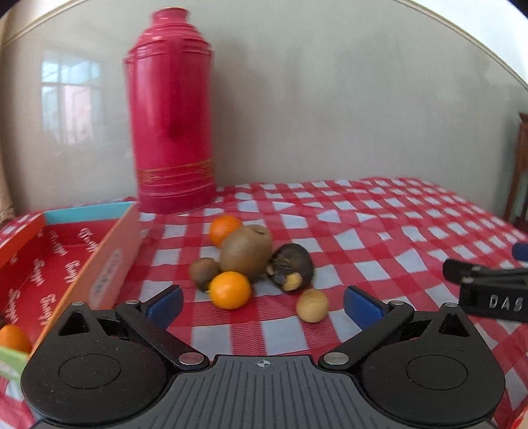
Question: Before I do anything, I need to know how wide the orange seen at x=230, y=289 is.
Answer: about 3.4 centimetres

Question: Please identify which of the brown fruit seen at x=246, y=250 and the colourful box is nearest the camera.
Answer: the brown fruit

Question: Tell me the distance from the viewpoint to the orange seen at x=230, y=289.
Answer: about 18.4 centimetres

